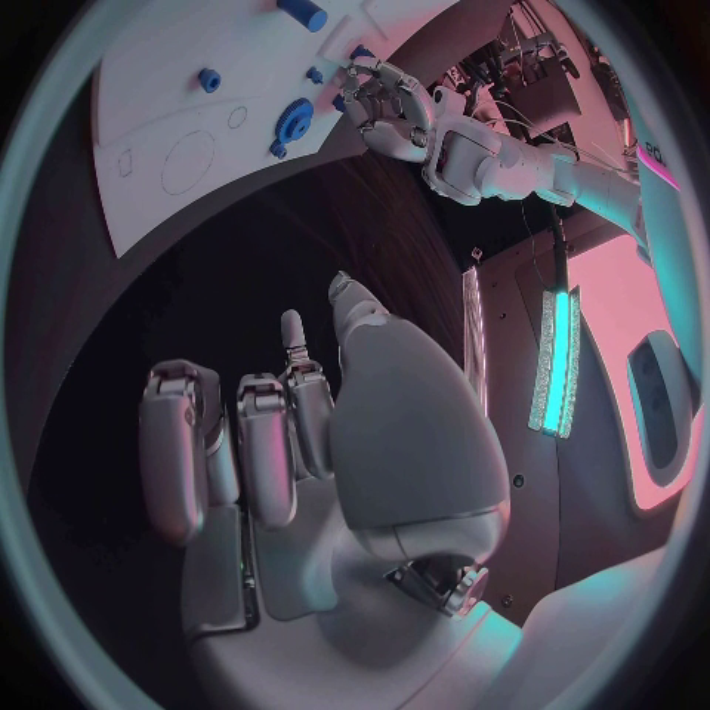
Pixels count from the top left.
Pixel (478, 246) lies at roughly two hundred fifty-four centimetres from the camera.
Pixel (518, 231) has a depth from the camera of two hundred six centimetres.
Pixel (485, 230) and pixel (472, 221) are twenty-three centimetres apart.
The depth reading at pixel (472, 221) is two hundred thirty-six centimetres.
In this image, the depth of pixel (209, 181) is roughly eighteen centimetres.
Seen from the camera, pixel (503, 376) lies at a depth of one hundred fifty-one centimetres.
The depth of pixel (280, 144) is twenty-two centimetres.
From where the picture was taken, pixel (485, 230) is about two hundred thirty-three centimetres away.
